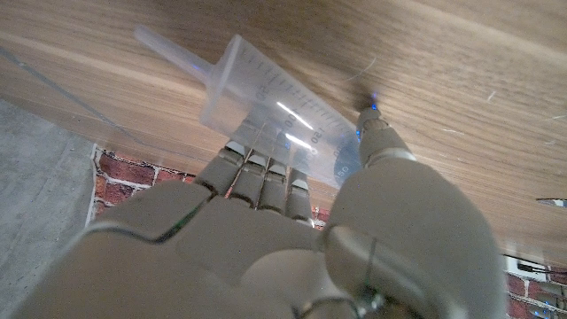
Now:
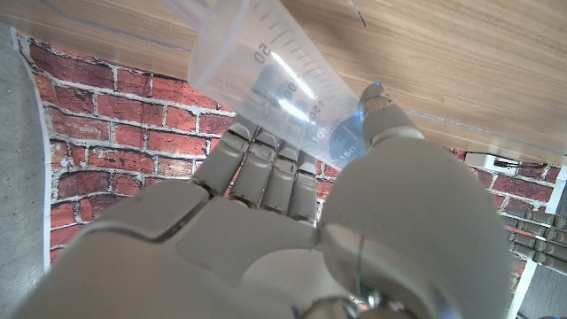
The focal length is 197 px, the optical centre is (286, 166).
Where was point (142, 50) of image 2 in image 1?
[186, 162]
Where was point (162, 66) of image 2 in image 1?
[194, 169]
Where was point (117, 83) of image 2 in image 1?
[155, 181]
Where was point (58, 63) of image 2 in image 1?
[115, 165]
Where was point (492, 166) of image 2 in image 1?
[517, 270]
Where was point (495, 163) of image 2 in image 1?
[519, 267]
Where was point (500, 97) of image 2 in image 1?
[484, 213]
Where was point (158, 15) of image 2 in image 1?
[209, 149]
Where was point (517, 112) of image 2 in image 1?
[508, 224]
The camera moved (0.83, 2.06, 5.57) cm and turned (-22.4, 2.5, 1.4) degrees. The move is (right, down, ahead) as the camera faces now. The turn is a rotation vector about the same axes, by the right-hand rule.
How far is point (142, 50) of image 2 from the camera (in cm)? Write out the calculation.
Match in image 1: (186, 162)
Lens distortion: small, but non-square pixels can throw off triangulation
Estimated depth: about 37.2 cm
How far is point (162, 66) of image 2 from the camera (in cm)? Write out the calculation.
Match in image 1: (194, 169)
Lens distortion: small, but non-square pixels can throw off triangulation
Estimated depth: about 46.7 cm
